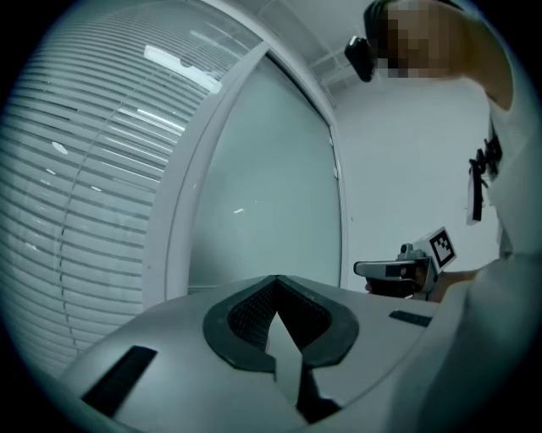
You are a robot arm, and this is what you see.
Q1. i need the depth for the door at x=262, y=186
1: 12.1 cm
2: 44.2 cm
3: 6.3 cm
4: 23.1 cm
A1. 2

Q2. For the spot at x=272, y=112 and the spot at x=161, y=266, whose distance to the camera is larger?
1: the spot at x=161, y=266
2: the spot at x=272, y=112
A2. 2

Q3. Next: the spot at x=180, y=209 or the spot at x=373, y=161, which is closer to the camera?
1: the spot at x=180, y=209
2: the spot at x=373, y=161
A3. 1

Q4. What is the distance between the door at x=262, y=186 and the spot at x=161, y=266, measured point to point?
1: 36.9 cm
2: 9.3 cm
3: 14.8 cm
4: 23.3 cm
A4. 1

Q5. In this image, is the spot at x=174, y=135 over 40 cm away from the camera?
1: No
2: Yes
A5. 1

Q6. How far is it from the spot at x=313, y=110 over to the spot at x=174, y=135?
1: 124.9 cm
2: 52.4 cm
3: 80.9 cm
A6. 1

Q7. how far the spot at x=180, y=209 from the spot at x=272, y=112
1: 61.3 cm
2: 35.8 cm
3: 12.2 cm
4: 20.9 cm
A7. 1

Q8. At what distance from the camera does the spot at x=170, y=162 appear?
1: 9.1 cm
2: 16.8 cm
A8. 2

